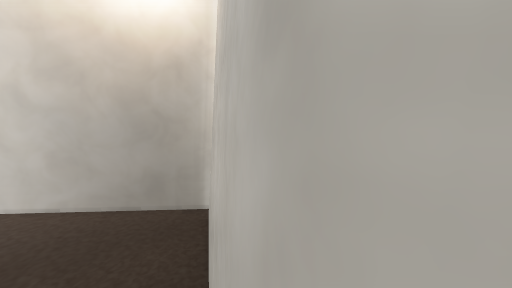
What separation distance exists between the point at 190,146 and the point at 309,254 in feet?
8.334

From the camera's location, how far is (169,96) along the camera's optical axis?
2390 mm

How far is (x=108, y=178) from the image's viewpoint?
2.415 meters

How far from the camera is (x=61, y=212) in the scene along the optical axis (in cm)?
238.0

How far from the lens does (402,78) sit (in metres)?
0.062

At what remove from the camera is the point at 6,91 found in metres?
2.091

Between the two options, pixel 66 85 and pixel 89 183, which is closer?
pixel 66 85

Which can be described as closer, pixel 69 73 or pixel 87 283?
pixel 87 283

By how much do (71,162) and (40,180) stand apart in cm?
34.7

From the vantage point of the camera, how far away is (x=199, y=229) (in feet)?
7.420

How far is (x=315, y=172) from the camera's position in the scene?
109 millimetres

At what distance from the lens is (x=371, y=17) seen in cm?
7.5

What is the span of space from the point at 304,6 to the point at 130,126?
2.620m

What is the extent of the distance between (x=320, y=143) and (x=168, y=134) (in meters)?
2.558

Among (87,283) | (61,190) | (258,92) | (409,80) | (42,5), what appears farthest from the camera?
(61,190)

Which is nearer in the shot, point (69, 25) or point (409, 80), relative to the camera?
point (409, 80)

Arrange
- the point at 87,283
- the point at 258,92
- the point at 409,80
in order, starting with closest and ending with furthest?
the point at 409,80, the point at 258,92, the point at 87,283

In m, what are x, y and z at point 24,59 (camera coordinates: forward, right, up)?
(2.075, -2.156, 0.787)

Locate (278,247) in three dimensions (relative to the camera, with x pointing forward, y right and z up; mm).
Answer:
(158, 16, -73)

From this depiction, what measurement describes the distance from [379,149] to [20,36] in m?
3.107

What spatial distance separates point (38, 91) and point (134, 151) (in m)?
1.008

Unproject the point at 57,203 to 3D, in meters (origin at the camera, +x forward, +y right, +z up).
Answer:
(2.357, -2.099, -0.629)

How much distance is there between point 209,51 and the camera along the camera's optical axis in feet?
7.842
